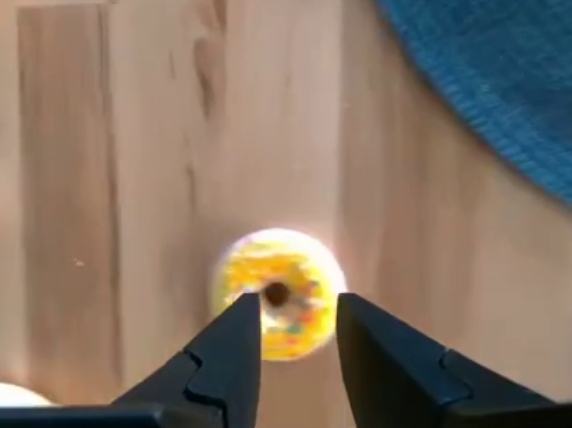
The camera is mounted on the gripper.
aim check on the donut near (280,282), tolerance 2 in
Reply YES or NO.
Answer: YES
